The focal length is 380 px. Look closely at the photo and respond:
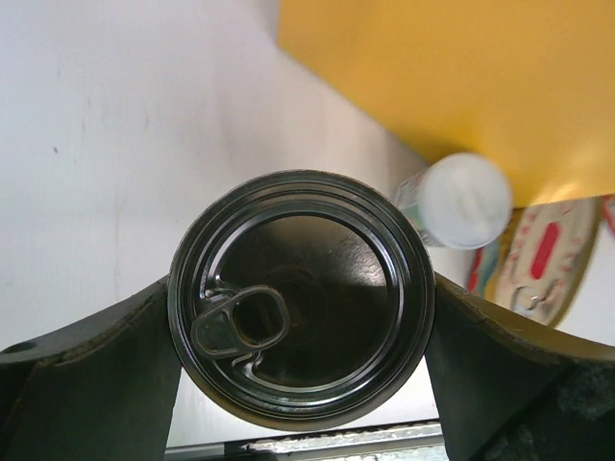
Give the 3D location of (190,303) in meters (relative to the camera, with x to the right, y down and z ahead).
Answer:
(-0.037, 0.022, 0.115)

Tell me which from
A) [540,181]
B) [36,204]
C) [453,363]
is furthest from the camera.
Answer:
[36,204]

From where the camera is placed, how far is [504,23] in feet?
0.551

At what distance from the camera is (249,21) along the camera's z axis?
317 mm

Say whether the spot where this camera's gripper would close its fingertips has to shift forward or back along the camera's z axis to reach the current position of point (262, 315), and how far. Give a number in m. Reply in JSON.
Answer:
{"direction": "back", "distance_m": 0.032}

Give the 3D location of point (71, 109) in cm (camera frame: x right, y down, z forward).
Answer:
(-19.1, -9.7, 29.6)

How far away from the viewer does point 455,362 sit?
0.105 metres

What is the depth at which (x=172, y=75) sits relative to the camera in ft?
1.006

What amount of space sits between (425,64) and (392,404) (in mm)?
267

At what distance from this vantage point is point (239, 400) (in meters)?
0.115

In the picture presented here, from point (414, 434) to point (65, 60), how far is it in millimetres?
424

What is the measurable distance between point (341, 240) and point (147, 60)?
10.77 inches

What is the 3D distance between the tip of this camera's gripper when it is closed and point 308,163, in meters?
0.185

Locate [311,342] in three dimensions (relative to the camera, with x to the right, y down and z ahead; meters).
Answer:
(0.000, 0.036, 0.120)

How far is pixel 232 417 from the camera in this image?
0.988 feet

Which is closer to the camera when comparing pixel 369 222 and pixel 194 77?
pixel 369 222

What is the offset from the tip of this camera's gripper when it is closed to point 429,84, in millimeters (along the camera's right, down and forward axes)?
(78, -112, 87)

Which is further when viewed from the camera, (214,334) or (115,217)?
(115,217)

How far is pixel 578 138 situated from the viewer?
0.200 metres

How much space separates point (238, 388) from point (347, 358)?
0.115ft

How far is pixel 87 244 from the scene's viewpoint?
0.293 m

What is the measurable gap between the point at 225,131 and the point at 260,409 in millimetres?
246

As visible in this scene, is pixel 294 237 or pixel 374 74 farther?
pixel 374 74

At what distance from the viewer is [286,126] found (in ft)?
1.040

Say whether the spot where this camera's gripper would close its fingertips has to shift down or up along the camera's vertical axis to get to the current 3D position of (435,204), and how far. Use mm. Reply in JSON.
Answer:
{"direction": "up", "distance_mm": 37}

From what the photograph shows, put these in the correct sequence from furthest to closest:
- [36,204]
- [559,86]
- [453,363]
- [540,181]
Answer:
[36,204] > [540,181] > [559,86] > [453,363]

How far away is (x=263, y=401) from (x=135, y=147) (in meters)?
0.255
